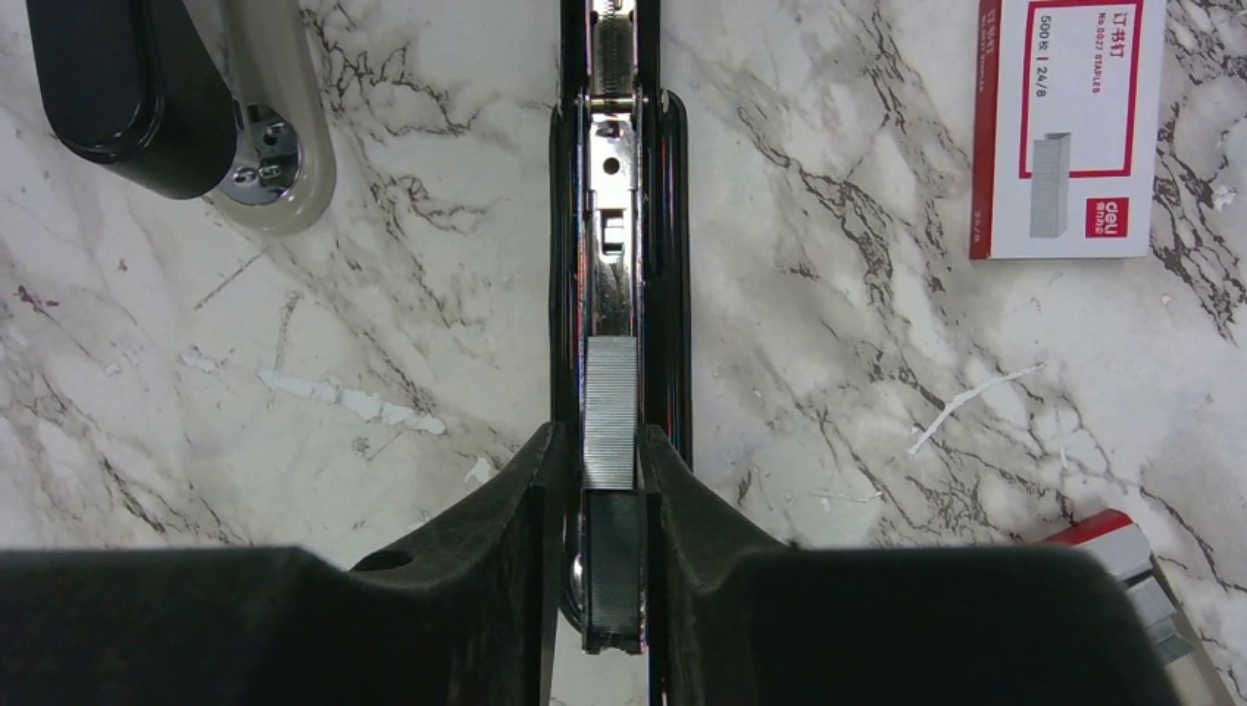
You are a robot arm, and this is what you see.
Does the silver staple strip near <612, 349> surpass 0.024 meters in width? No.
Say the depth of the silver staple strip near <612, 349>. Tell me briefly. Approximately 0.156 meters.
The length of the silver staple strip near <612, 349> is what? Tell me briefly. Looks like 0.037 meters.
